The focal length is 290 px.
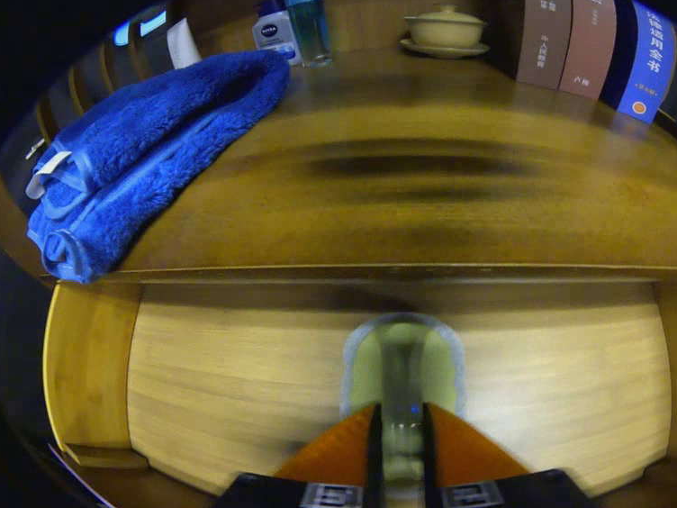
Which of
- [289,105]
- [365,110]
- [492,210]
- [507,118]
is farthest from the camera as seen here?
[289,105]

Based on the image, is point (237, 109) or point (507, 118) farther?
point (237, 109)

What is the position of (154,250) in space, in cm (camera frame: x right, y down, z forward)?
(-8.0, -0.5, 10.8)

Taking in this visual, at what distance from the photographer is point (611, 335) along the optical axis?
0.135 meters

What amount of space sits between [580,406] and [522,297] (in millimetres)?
100

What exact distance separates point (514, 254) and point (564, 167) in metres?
0.060

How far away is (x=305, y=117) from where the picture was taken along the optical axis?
0.475 ft

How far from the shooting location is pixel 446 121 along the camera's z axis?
0.383ft

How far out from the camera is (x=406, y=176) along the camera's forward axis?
97 mm

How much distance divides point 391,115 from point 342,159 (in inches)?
1.77

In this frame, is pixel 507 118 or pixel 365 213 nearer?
pixel 365 213

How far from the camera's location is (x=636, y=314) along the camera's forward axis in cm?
13.6

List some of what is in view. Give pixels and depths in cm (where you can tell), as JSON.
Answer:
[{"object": "folded blue plush towel", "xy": [145, 152]}, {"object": "counter", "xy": [451, 188], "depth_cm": 8.9}]

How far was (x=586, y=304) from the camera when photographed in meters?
0.154

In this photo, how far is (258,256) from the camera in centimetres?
8.8

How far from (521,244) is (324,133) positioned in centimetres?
10.1

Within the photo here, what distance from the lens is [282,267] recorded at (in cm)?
8.1

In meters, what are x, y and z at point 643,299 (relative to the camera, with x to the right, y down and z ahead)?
(0.243, 0.032, 0.139)
